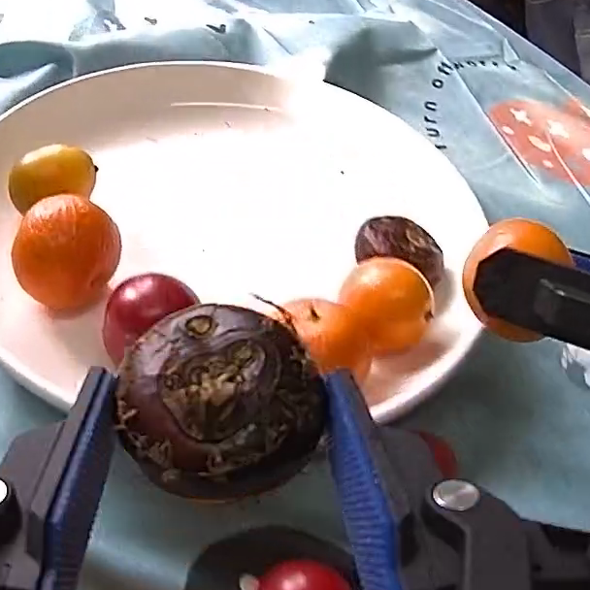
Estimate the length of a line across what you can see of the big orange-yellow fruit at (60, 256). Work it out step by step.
Physical size ≈ 4.4 cm
Endpoints: (35, 299), (93, 203)
Apparent size = √((93 − 35)² + (299 − 203)²) = 112 px
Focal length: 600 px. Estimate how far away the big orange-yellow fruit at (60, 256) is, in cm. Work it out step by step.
Distance from the camera = focal length × physical size ÷ apparent size = 600 × 4.4 ÷ 112 = 23.6 cm
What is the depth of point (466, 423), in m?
0.220
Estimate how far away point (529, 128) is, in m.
0.385
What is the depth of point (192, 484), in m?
0.105
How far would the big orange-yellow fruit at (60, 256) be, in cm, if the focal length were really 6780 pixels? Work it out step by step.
Distance from the camera = focal length × physical size ÷ apparent size = 6780 × 4.4 ÷ 112 = 266.4 cm
